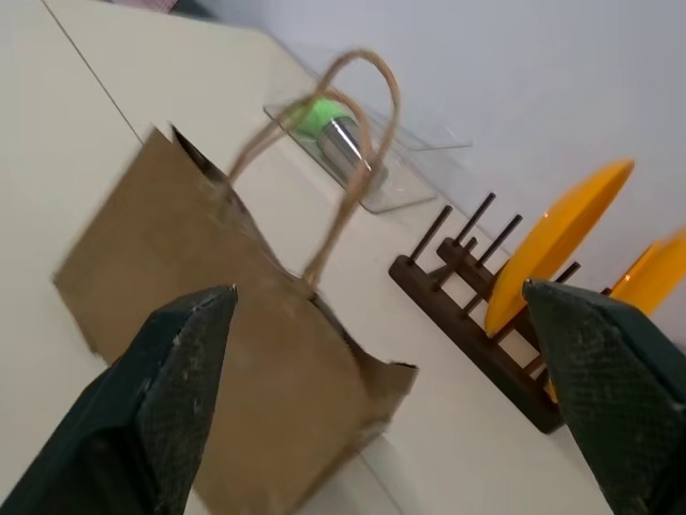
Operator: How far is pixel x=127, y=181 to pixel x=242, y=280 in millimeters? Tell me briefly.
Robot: Straight-line distance, pixel x=127, y=181 to pixel x=242, y=280: 86 millimeters.
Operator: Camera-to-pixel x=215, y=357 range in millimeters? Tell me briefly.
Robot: The camera is separated from pixel x=215, y=357 by 88 millimeters.
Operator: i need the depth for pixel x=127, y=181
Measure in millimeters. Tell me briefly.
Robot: Along the camera's viewing axis, pixel x=127, y=181 is 213 millimeters out.
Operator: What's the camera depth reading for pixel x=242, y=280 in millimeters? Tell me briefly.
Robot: Pixel x=242, y=280 has a depth from the camera of 187 millimeters.
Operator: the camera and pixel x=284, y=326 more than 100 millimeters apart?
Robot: yes
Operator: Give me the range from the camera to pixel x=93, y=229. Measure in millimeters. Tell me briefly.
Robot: Relative to the camera, pixel x=93, y=229 sits at a depth of 225 millimeters.
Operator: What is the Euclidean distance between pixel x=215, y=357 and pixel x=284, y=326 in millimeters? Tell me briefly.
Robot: The direct distance between pixel x=215, y=357 and pixel x=284, y=326 works out to 92 millimeters.
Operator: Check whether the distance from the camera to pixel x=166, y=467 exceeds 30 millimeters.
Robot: yes
